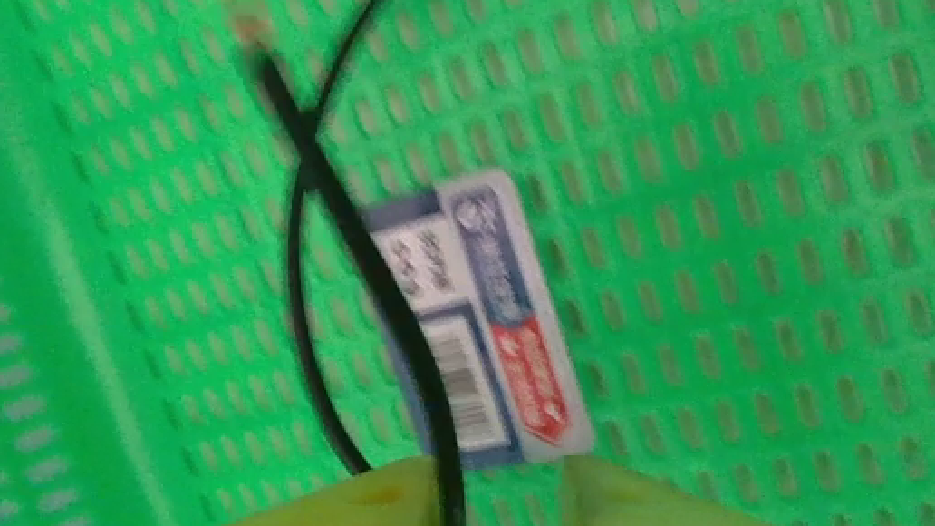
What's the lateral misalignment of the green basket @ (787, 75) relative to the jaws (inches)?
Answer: For the green basket @ (787, 75): 1.7in right.
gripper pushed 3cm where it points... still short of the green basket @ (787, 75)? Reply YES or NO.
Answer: YES
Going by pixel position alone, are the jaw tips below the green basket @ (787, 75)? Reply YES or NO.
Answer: YES.
